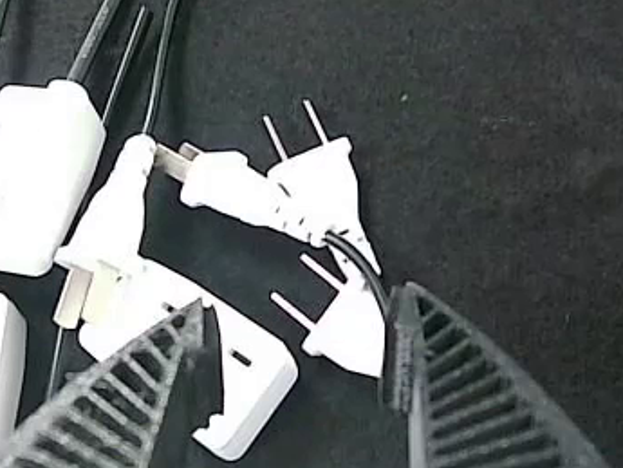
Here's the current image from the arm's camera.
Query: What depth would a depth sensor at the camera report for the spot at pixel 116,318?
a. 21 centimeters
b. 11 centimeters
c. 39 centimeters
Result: a.
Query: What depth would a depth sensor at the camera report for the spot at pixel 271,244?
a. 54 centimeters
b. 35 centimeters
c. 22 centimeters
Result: c.
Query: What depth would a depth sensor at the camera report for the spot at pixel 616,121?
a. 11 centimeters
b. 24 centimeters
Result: b.
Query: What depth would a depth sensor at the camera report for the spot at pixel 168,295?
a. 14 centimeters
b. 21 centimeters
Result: b.
